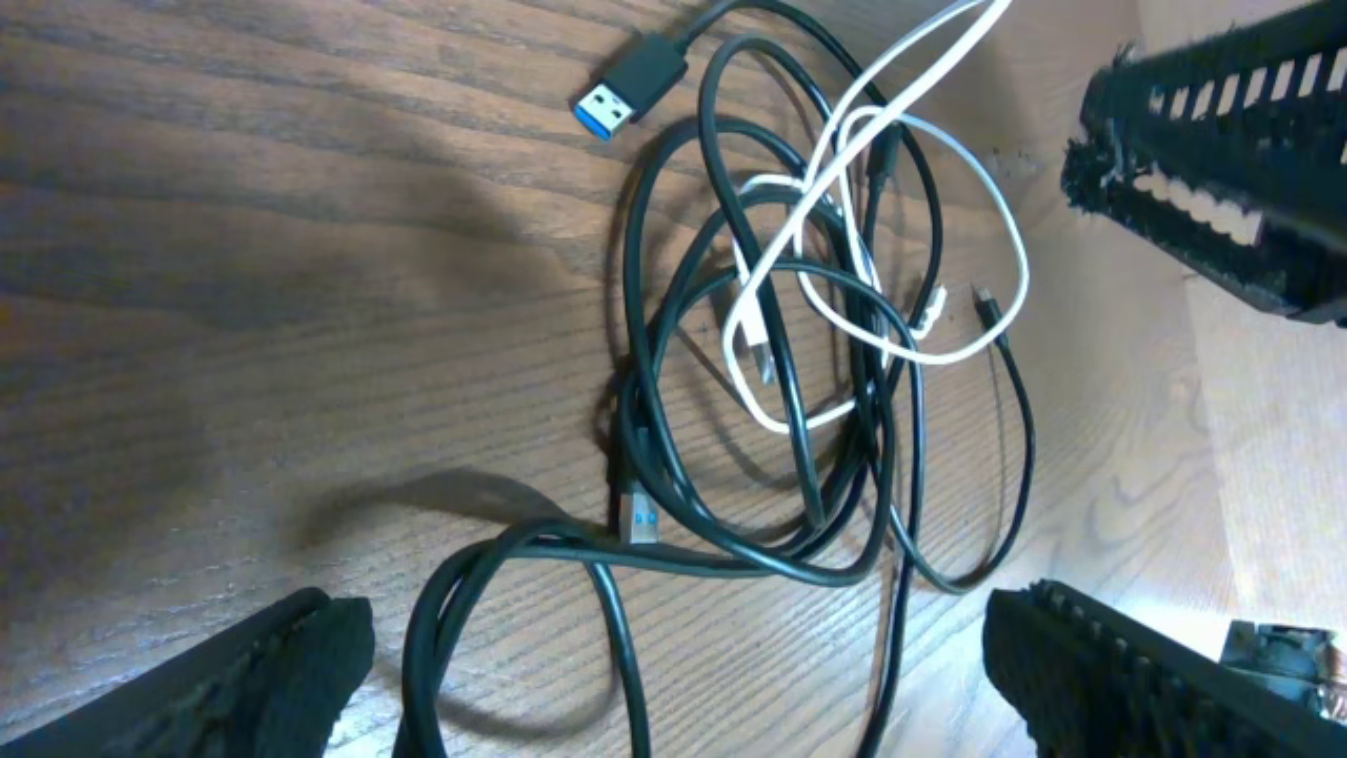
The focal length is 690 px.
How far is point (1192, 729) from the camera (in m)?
0.065
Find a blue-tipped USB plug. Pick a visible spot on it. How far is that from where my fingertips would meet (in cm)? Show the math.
Where the fingertips would meet: at (673, 622), depth ≈ 9.5 cm
Blue-tipped USB plug: at (647, 70), depth ≈ 19.4 cm
Forward = object depth − fingertip depth = 19.4 − 9.5 = 9.9 cm
Right of the fingertips ≈ -0.8 cm
Down from the fingertips ≈ -12.2 cm
Straight-line distance = √(forward² + right² + down²) = √(9.9² + (-0.8)² + (-12.2)²) = 15.7 cm
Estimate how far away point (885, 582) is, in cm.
26.7
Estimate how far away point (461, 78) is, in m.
0.163
